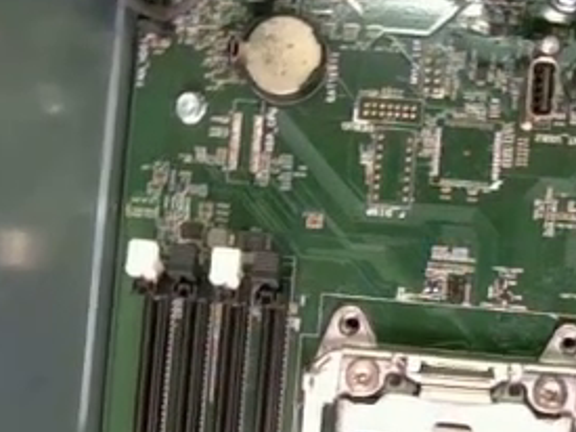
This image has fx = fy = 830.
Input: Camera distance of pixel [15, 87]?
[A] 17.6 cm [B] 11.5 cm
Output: [A]
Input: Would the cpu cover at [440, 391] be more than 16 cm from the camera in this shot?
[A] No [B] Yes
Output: [B]
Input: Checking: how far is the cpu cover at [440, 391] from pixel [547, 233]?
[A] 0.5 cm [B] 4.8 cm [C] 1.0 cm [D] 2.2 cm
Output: [B]
